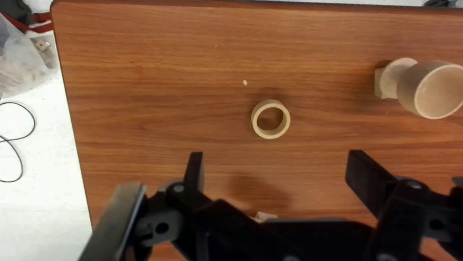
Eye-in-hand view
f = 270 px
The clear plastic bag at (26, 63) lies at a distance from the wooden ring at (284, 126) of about 997 mm.
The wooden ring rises 17 mm from the table.
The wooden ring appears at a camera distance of 288 mm.
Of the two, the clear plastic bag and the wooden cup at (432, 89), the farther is the clear plastic bag.
